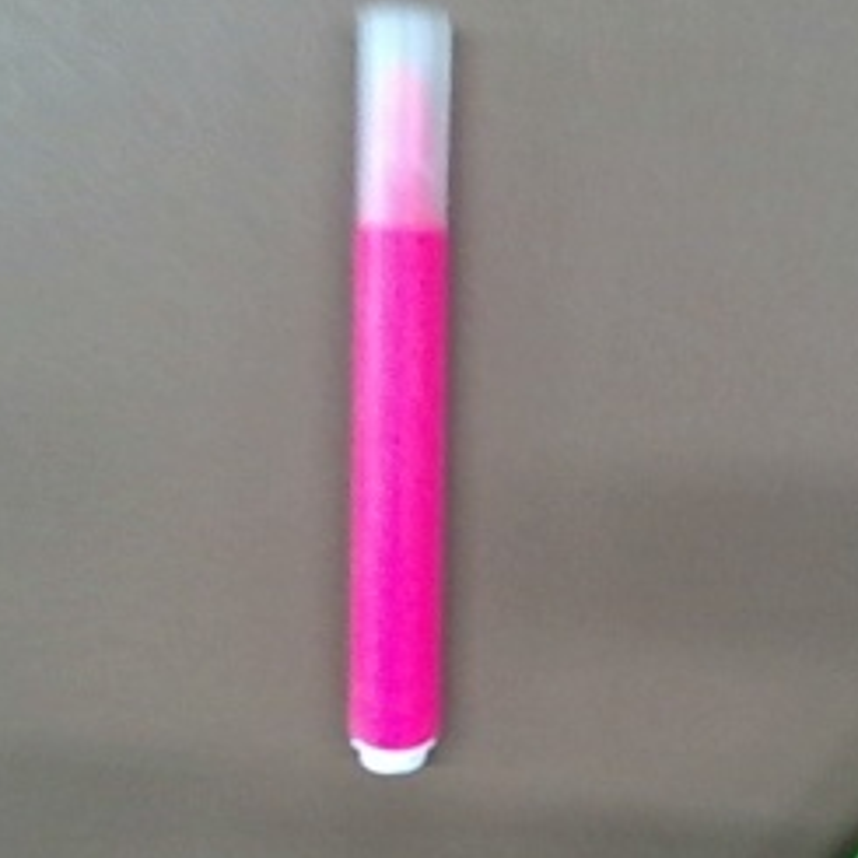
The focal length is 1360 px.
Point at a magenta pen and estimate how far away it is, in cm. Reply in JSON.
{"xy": [400, 264], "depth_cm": 23.6}
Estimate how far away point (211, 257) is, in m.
0.243
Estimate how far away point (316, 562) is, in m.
0.253
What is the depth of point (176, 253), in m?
0.243
